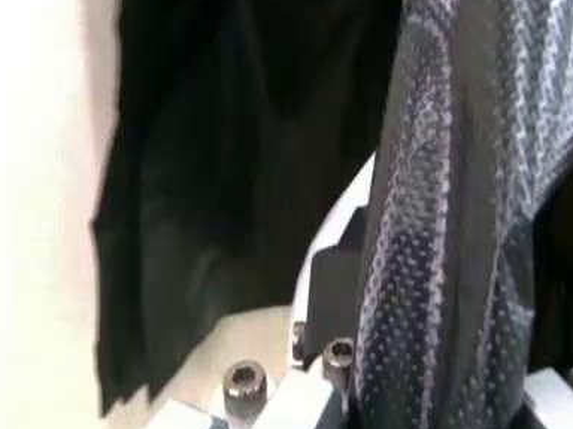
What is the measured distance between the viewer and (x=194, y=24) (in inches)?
11.45

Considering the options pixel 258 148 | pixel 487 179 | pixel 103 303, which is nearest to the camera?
pixel 487 179

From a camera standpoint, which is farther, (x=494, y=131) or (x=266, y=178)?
(x=266, y=178)

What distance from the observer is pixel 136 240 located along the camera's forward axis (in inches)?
12.05

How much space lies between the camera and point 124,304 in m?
0.314

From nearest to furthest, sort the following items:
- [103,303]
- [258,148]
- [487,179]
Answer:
1. [487,179]
2. [103,303]
3. [258,148]

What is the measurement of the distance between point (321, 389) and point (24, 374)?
1.195 ft

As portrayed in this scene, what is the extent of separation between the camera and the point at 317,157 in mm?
398

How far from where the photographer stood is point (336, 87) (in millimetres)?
373

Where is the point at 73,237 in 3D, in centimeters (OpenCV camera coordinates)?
(-15.1, 1.3, 36.3)

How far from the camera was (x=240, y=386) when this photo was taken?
9.4 cm

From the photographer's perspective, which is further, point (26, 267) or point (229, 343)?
point (229, 343)

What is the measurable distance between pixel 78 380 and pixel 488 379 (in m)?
0.388

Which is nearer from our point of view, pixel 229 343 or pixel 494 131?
pixel 494 131

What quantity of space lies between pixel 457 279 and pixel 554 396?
23 millimetres

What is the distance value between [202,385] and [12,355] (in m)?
0.150

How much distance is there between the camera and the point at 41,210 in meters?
0.349

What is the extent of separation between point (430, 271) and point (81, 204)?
12.88 inches

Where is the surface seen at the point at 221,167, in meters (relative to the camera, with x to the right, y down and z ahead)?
(-0.046, -0.026, 0.363)

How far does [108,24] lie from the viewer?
1.088 ft

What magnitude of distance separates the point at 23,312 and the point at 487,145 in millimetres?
370

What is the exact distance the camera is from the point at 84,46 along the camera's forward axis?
1.083ft

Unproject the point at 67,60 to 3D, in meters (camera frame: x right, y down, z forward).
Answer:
(-0.139, -0.074, 0.329)
